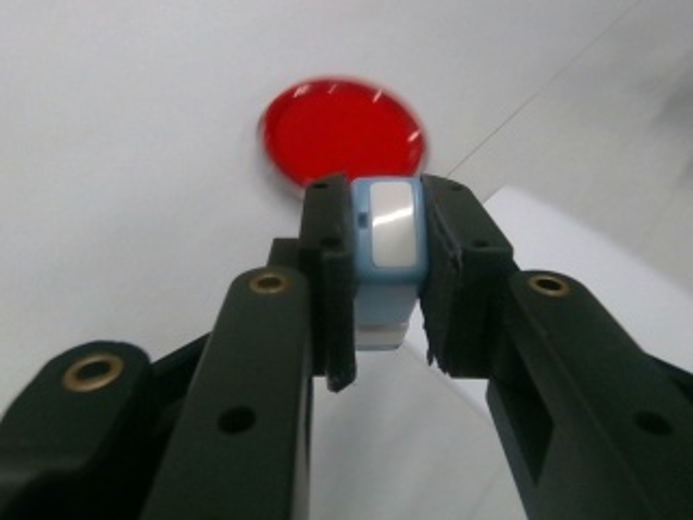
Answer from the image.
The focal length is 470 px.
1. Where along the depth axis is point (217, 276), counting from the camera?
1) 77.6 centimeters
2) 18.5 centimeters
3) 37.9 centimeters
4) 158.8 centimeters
2)
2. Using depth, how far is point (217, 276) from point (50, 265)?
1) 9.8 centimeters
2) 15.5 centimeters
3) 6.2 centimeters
3)
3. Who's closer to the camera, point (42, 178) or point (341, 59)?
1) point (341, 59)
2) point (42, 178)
2)
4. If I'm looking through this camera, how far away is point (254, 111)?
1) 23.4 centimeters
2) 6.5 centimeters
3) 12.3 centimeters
1)
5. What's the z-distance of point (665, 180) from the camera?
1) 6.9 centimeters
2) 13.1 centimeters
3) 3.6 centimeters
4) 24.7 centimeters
4)
